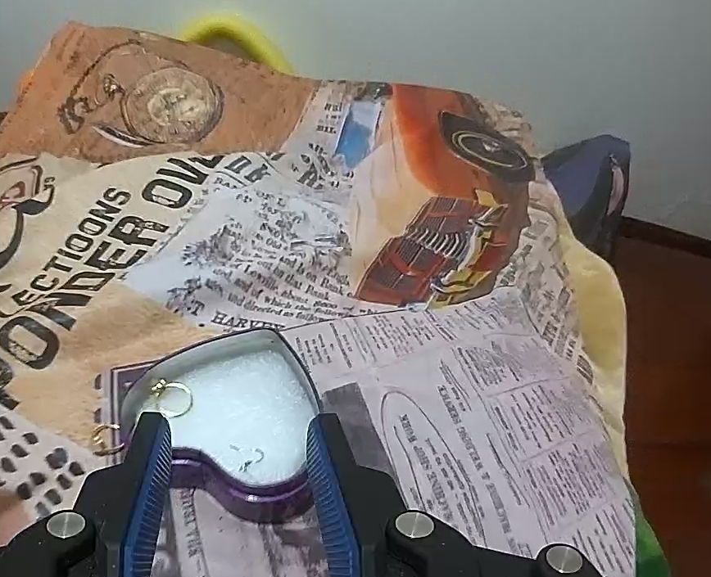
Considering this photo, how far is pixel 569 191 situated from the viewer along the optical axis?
4.228ft

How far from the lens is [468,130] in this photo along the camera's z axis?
2.211 feet

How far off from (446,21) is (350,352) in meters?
1.25

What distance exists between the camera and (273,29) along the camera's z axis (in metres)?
1.27

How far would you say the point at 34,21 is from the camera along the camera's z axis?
1174 mm

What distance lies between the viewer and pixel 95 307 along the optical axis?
0.28 meters

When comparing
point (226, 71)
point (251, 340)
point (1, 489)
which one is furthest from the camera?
point (226, 71)

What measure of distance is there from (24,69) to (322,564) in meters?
1.71

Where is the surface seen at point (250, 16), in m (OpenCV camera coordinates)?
(-0.253, -0.760, 1.244)

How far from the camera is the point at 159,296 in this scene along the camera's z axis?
302 mm

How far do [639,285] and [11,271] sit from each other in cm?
170.2

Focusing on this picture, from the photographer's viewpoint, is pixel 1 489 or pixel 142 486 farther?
pixel 1 489

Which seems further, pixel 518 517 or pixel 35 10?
pixel 35 10

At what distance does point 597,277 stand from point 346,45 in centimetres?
108.4

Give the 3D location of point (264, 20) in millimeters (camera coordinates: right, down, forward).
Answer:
(-214, -748, 1256)

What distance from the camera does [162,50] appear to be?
2.064 ft

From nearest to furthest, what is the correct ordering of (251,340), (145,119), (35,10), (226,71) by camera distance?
(251,340), (145,119), (226,71), (35,10)

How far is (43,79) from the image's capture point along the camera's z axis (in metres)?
0.57

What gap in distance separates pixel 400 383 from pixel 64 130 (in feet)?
1.66

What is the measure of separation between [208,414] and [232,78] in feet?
1.97

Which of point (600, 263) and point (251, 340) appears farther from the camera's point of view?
point (600, 263)

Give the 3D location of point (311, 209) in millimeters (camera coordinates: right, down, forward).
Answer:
(-35, -64, 409)

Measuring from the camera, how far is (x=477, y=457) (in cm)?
25.8
